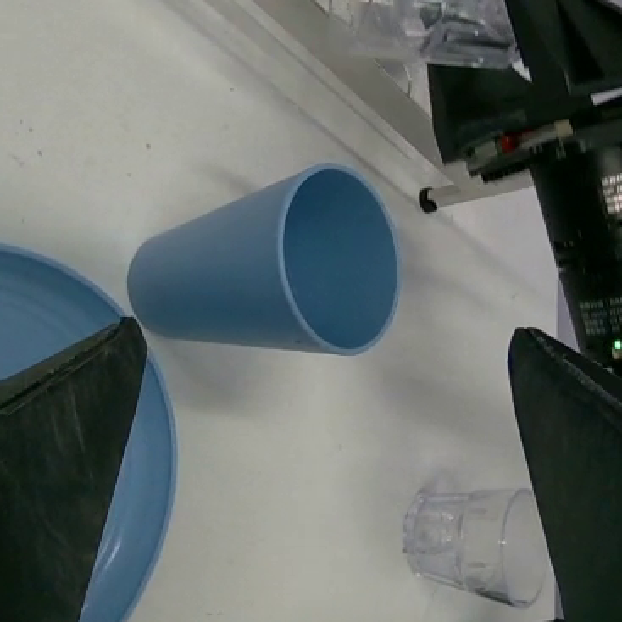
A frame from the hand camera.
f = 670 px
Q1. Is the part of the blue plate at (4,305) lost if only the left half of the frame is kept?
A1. no

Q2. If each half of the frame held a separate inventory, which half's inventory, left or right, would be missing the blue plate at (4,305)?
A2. right

